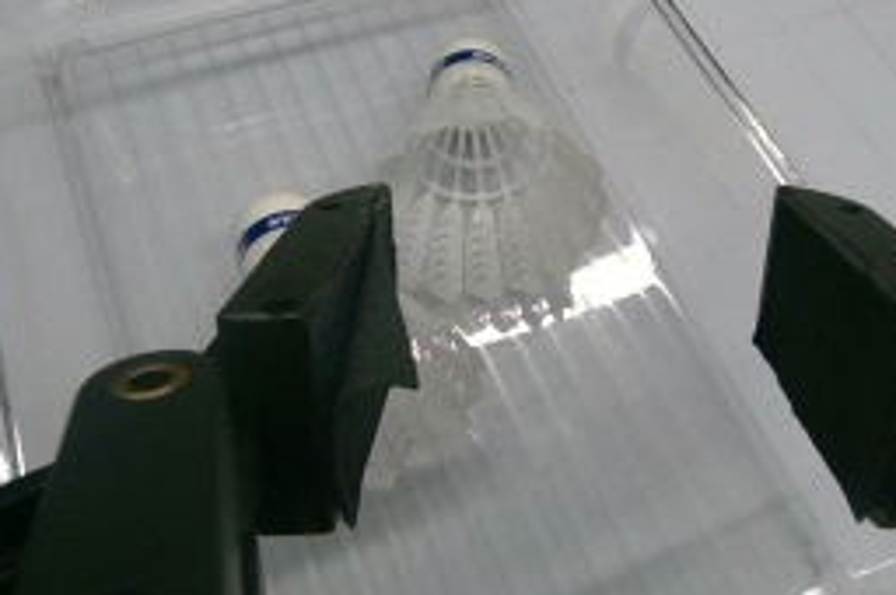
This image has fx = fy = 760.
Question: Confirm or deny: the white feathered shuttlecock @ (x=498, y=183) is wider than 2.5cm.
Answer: yes

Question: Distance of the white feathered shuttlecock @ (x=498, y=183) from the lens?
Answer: about 22.5cm

